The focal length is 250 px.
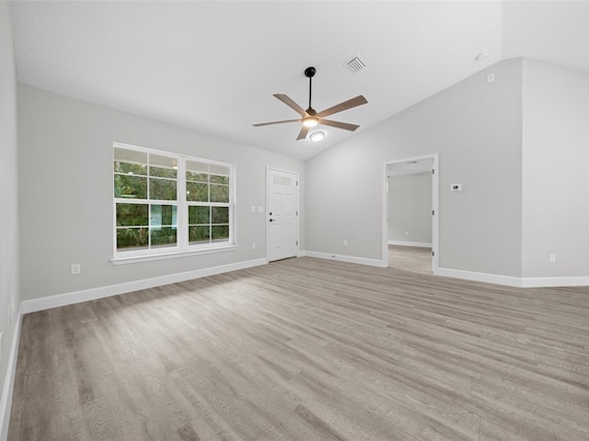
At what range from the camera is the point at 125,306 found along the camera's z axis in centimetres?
298

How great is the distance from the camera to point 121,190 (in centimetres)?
357

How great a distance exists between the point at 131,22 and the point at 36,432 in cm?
313

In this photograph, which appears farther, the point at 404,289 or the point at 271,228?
the point at 271,228

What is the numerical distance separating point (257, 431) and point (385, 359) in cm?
107

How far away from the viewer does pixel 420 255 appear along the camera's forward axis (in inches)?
265

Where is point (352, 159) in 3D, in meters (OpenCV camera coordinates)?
(1.34, -1.41, 5.71)

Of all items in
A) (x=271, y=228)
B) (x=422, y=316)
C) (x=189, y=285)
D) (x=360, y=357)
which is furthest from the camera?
(x=271, y=228)

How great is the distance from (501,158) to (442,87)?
1.60 m

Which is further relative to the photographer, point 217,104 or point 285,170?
point 285,170

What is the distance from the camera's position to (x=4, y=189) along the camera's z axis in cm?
167

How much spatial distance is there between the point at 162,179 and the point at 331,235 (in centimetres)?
388

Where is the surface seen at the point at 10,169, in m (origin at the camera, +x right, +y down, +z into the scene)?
(-2.30, -0.42, 2.01)

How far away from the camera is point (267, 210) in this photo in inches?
221

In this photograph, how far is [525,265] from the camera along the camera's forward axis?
372cm

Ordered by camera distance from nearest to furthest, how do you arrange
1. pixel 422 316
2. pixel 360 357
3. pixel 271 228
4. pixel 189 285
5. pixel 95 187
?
pixel 360 357
pixel 422 316
pixel 95 187
pixel 189 285
pixel 271 228

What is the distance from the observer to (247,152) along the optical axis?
5.19m

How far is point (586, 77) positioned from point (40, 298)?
26.5 feet

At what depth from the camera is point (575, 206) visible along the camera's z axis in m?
3.75

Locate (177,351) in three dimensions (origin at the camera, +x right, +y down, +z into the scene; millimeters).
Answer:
(-950, 1069, 2010)

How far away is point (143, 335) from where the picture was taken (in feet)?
7.46

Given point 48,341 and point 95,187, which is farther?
point 95,187

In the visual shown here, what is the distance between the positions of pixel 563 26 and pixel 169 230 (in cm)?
612
